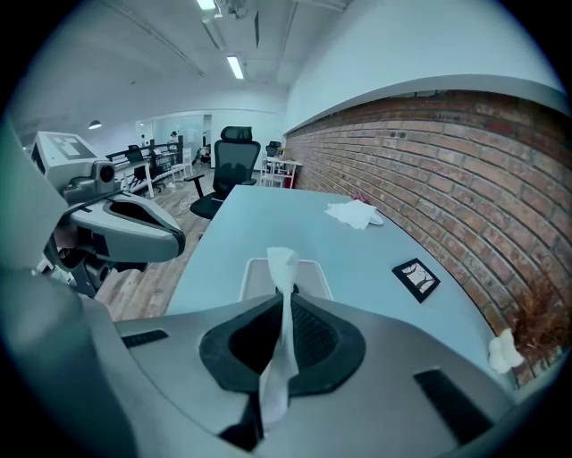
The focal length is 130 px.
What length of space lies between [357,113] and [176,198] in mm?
2977

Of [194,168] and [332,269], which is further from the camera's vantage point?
[194,168]

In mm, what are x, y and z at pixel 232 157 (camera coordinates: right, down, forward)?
(-580, -731, 1266)

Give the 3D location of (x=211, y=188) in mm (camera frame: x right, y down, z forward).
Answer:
(-1733, -889, 2749)

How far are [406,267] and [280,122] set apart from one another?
505.3cm

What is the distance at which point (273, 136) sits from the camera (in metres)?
4.019

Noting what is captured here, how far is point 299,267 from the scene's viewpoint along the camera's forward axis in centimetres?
21.4

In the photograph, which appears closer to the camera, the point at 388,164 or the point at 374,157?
the point at 388,164

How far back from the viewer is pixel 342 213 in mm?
548

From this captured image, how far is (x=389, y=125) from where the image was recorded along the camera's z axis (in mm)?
562

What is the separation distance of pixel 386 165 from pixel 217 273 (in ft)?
2.997

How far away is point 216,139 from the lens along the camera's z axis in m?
3.843

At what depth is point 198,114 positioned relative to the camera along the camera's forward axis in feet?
10.770

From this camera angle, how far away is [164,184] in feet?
8.425

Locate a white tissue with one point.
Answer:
(281, 269)

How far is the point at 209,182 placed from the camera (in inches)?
120.11

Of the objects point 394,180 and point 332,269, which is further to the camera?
point 394,180

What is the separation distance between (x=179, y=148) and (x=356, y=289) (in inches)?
235.19
